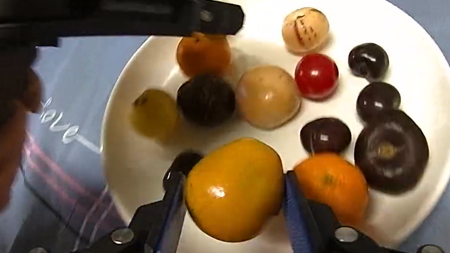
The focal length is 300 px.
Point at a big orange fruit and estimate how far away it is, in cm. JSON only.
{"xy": [233, 189], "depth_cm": 9.9}
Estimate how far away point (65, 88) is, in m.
0.302
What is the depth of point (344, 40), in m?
0.227
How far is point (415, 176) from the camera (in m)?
0.135
